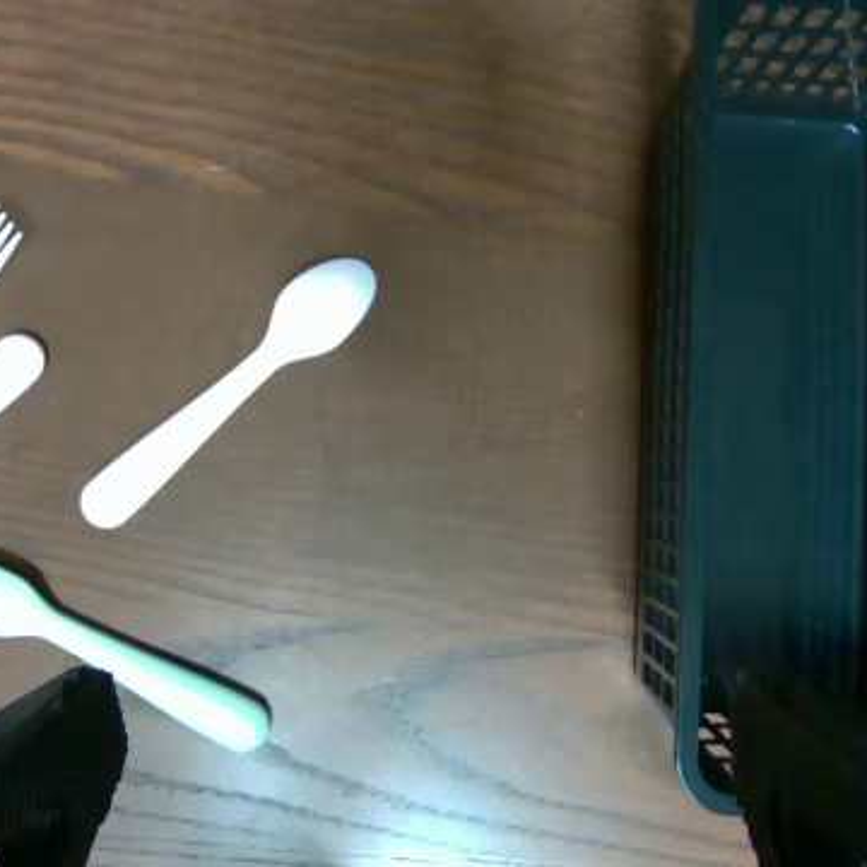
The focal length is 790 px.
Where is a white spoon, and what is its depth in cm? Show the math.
Pixel: (229, 393)
Opposite edges: (99, 526), (365, 264)
Size in the image = sqrt((365 - 99)**2 + (526 - 264)**2) = 373 px
Real size ~ 15.9 cm
Distance from the camera = focal length * real size / size in the image = 790 * 15.9 / 373 = 33.7 cm
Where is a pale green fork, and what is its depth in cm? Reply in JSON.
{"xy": [97, 649], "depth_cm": 32.6}
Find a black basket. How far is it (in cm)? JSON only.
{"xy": [844, 413], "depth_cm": 35.0}
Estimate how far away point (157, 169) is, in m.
0.341
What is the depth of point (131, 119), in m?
0.341
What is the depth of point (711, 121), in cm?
27.2
